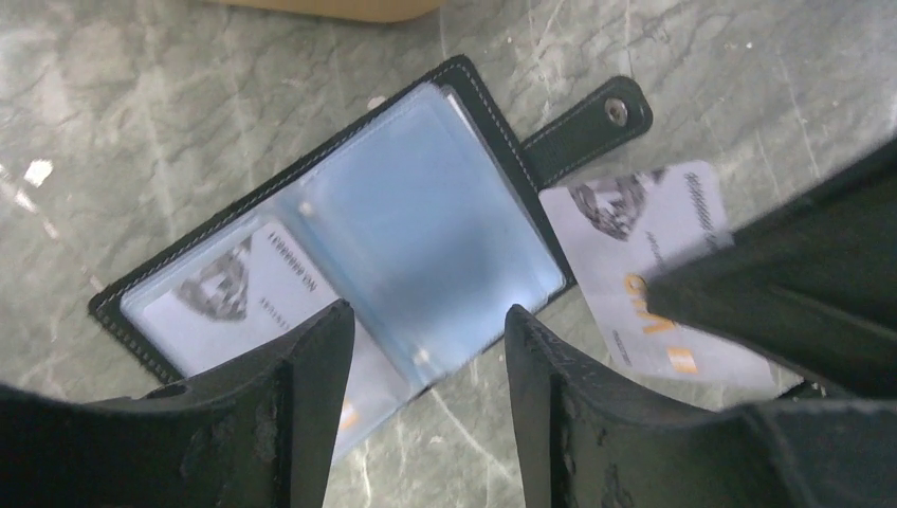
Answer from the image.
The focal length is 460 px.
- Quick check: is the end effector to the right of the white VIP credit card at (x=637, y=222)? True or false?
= false
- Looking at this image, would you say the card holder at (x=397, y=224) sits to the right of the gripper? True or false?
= false
